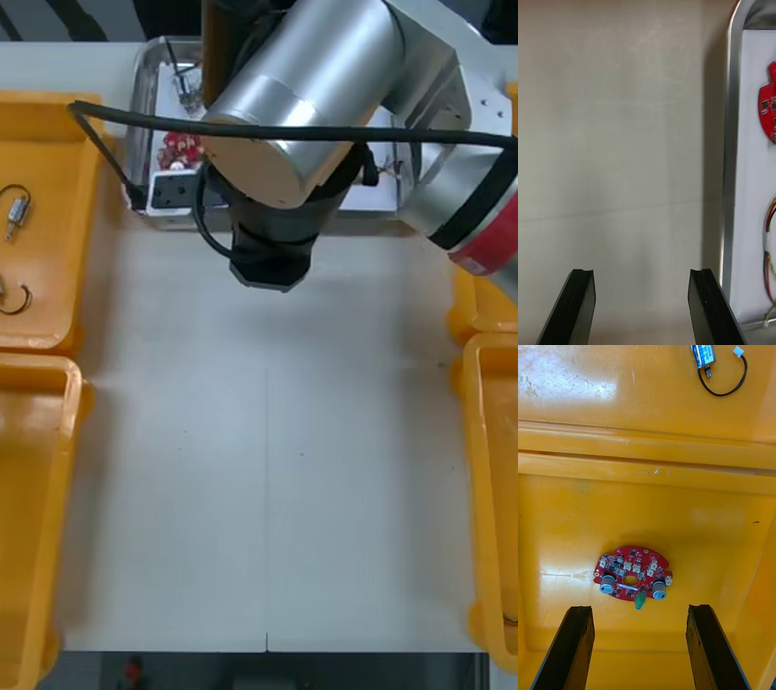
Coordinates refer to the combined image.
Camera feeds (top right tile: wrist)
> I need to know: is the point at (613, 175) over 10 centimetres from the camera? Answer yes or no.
yes
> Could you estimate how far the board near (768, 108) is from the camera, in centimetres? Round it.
19 centimetres
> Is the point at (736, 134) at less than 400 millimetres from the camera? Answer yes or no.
yes
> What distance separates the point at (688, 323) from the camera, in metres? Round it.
0.24 metres
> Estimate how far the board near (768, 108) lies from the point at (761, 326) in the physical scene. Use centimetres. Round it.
25 centimetres
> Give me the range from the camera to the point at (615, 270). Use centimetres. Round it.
21 centimetres
